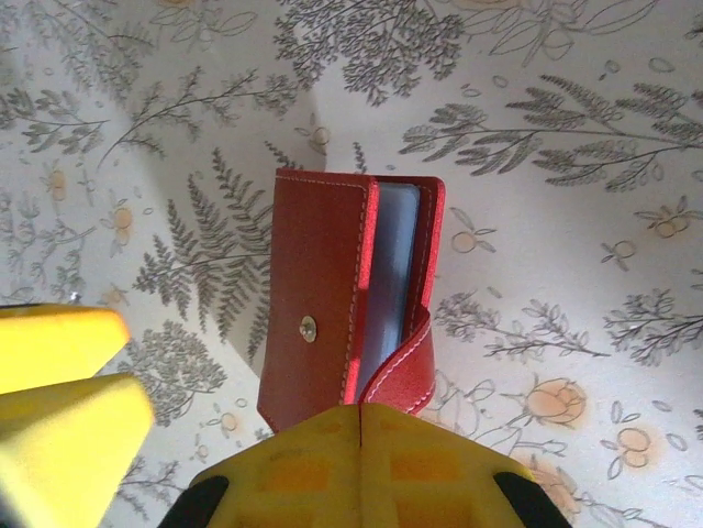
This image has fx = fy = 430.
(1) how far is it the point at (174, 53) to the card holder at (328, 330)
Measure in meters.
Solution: 0.164 meters
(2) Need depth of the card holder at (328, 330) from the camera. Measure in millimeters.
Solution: 134 millimeters
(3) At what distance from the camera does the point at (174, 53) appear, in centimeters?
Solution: 20.7 centimeters
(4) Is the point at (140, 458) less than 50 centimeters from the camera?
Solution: yes
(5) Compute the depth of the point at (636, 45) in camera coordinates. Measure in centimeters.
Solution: 13.4 centimeters
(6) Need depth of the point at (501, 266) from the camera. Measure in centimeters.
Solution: 15.6 centimeters
